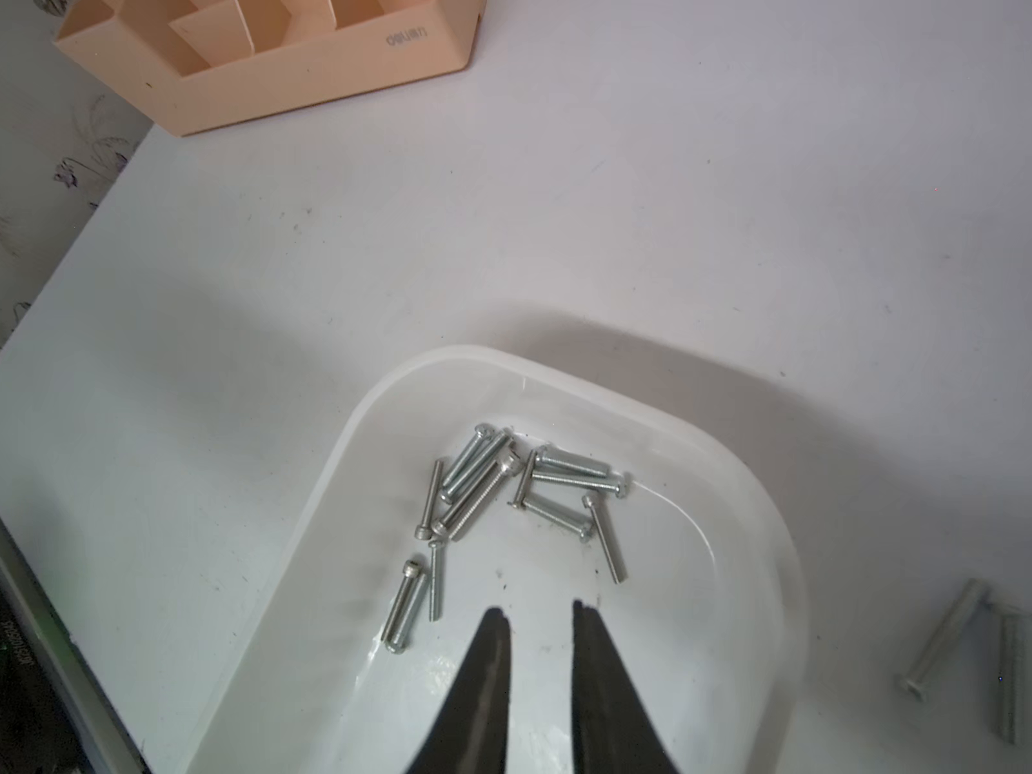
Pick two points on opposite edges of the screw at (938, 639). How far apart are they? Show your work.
True span ~ 4.2 cm
Opposite edges: (908, 692), (975, 579)
Apparent span = sqrt((975 - 908)**2 + (692 - 579)**2) = 131 px
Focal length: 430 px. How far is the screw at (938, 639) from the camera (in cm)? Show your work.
Depth = focal length * true span / apparent span = 430 * 4.2 / 131 = 13.8 cm
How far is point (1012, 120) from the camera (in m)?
0.187
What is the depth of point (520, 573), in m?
0.195
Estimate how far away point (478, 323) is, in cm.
24.6
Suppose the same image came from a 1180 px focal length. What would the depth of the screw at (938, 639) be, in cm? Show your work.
Depth = focal length * true span / apparent span = 1180 * 4.2 / 131 = 37.8 cm
